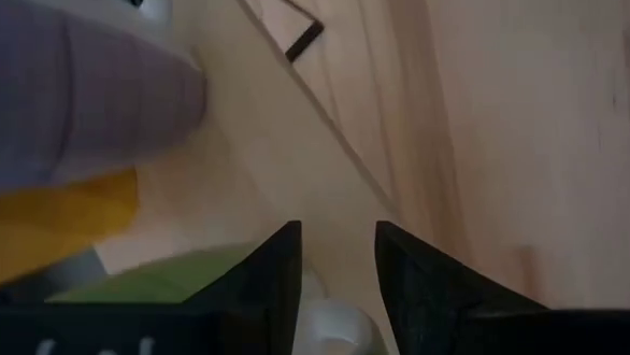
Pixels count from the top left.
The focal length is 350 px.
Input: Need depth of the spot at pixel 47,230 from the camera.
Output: From the lens, the spot at pixel 47,230 is about 169 millimetres away.
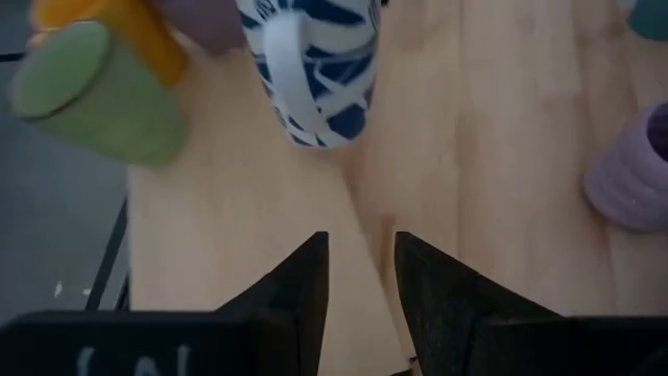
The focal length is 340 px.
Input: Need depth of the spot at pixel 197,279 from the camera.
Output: From the lens, the spot at pixel 197,279 is about 258 millimetres away.
